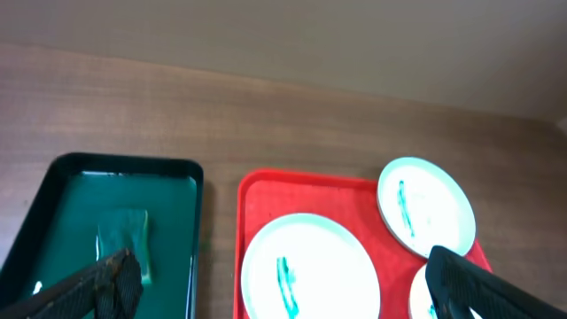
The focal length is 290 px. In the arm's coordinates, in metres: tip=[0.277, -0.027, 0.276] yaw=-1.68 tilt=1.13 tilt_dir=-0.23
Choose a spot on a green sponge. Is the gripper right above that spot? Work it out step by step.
Green sponge: at (122, 222)
Spot straight below the gripper: below the picture
Error right in the picture ~ -0.133 m
Error up in the picture ~ 0.118 m
Picture right, in the arm's axes = (cos(yaw), sin(yaw)) = (cos(-1.68), sin(-1.68)) = (-0.109, -0.994)
Picture up, in the arm's axes = (-sin(yaw), cos(yaw)) = (0.994, -0.109)
Move = error right * picture right + error up * picture up = -0.133 * (-0.109, -0.994) + 0.118 * (0.994, -0.109) = (0.132, 0.119) m
Goal = tip + move = (0.277, -0.027) + (0.132, 0.119) = (0.409, 0.092) m
Length of the move = sqrt(0.132**2 + 0.119**2) = 0.178 m
Lined up (within 0.02 m)? 0.178 >= 0.02, so no
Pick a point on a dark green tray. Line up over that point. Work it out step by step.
Dark green tray: at (95, 182)
Spot straight below the gripper: below the picture
Error right in the picture ~ -0.193 m
Error up in the picture ~ 0.182 m
Picture right, in the arm's axes = (cos(yaw), sin(yaw)) = (cos(-1.68), sin(-1.68)) = (-0.109, -0.994)
Picture up, in the arm's axes = (-sin(yaw), cos(yaw)) = (0.994, -0.109)
Move = error right * picture right + error up * picture up = -0.193 * (-0.109, -0.994) + 0.182 * (0.994, -0.109) = (0.202, 0.172) m
Goal = tip + move = (0.277, -0.027) + (0.202, 0.172) = (0.479, 0.145) m
Length of the move = sqrt(0.202**2 + 0.172**2) = 0.265 m
Lined up before the move (within 0.02 m)? 0.265 >= 0.02, so no
